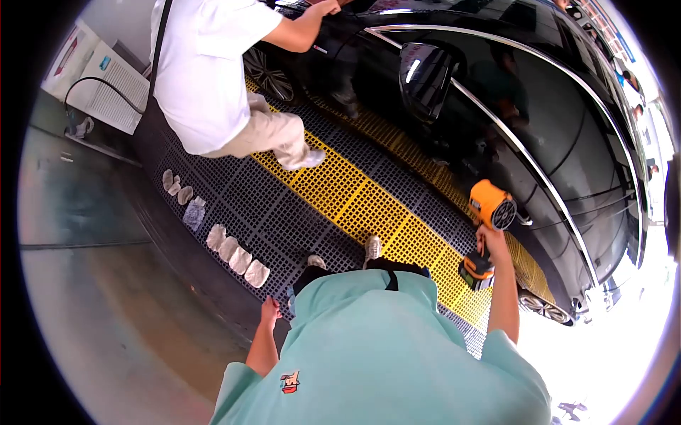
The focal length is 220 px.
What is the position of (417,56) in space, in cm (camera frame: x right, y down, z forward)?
(23.6, -54.2, 60.4)

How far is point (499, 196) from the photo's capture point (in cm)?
42.3

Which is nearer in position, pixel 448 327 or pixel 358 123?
pixel 448 327

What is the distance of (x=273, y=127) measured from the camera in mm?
834

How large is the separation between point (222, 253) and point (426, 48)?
1.77 meters

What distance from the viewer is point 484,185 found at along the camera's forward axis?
47.9 cm

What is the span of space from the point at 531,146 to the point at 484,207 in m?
0.99

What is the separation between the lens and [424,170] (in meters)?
1.47

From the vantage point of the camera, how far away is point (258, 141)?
0.81 metres

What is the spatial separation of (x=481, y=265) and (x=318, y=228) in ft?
3.79

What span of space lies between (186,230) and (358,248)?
1463 millimetres

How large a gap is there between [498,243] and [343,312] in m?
0.41

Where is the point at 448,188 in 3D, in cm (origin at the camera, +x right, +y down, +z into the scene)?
(68.8, -14.3, 142.9)

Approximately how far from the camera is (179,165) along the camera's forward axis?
144.7cm

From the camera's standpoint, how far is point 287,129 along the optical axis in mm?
907

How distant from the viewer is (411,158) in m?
1.49

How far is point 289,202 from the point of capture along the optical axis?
149.7cm

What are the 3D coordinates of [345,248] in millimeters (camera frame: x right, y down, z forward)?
(-43, 275, 1523)

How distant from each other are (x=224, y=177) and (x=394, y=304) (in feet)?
5.22
